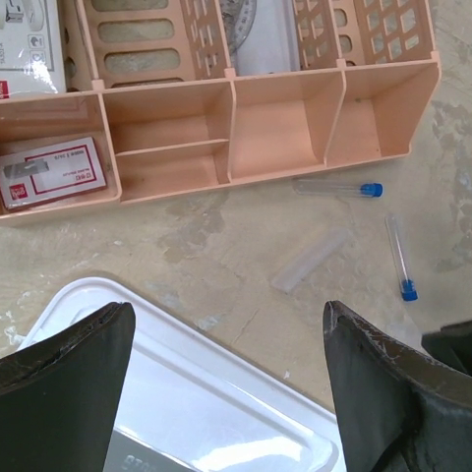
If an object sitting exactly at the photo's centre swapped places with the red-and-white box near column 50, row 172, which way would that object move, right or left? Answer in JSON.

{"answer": "left"}

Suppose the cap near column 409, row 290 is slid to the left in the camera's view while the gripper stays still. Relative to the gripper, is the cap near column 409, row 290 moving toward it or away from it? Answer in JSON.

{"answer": "toward it"}

